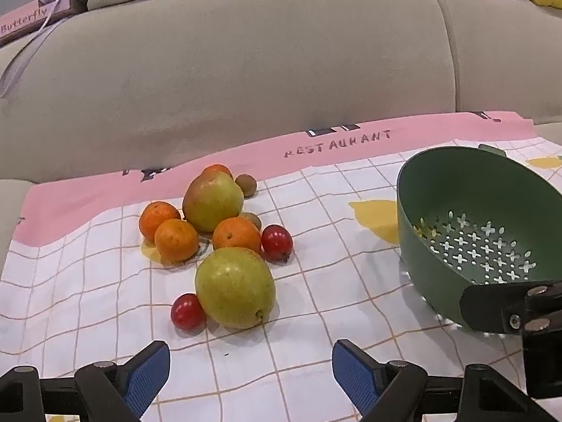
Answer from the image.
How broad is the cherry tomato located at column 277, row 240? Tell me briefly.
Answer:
The cherry tomato located at column 277, row 240: about 3.0 cm.
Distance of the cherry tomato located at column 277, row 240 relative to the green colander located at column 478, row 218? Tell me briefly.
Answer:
Estimated: 22.9 cm.
